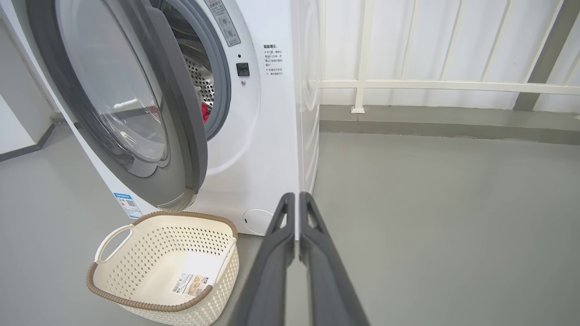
Figure out whether point column 420, row 215 or point column 242, row 58 is nearer the camera.
Between point column 242, row 58 and point column 420, row 215, the one that comes first in depth is point column 242, row 58.

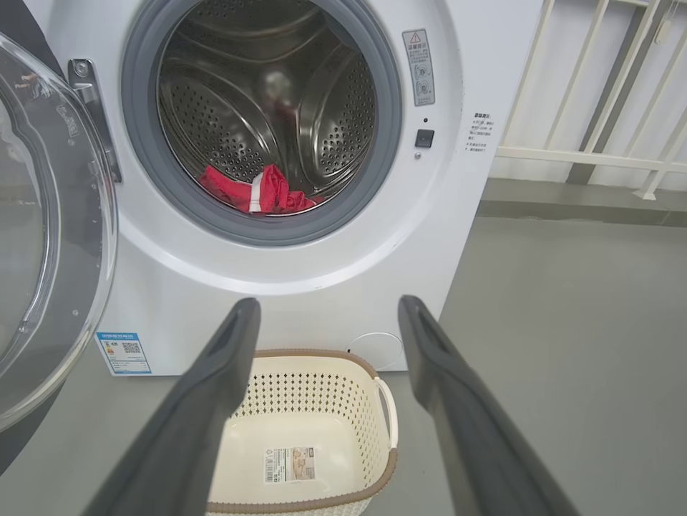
Figure out whether point column 91, row 46 or point column 576, row 114 is nearer the camera.
Between point column 576, row 114 and point column 91, row 46, the one that comes first in depth is point column 91, row 46.

